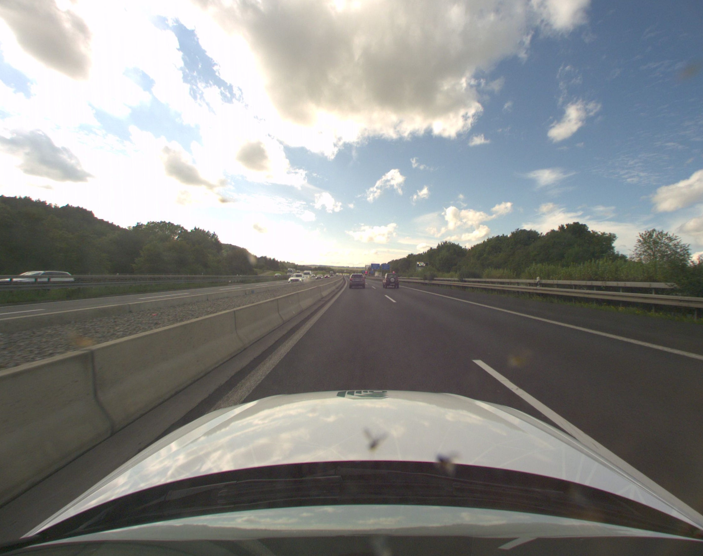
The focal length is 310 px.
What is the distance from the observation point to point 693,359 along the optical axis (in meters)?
5.10

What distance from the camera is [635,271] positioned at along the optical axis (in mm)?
11336

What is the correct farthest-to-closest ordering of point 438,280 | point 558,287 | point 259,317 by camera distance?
point 438,280 > point 558,287 > point 259,317

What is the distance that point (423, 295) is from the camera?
2143cm

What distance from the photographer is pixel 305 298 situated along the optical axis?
15.4m

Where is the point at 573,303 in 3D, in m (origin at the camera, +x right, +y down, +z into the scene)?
(10.41, 1.19, 14.21)

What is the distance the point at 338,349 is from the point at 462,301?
12200 mm

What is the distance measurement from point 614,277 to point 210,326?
15.2m

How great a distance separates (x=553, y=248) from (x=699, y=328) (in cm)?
5875

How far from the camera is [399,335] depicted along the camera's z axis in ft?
25.3

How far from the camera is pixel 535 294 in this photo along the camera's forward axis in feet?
61.5

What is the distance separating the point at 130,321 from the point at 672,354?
9932 millimetres

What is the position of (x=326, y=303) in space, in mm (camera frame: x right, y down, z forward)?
(-1336, 1379, 17072)

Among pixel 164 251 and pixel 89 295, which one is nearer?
pixel 89 295

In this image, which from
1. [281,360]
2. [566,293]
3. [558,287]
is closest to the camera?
[281,360]

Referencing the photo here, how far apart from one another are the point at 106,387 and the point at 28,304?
22.0 metres

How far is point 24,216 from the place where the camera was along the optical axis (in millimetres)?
39182

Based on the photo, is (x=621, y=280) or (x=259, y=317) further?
(x=621, y=280)

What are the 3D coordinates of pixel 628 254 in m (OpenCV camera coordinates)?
(48.95, -4.09, 53.21)

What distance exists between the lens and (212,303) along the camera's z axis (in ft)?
30.8

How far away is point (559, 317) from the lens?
10.1 metres

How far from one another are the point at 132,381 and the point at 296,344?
139 inches

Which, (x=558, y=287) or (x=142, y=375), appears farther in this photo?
(x=558, y=287)
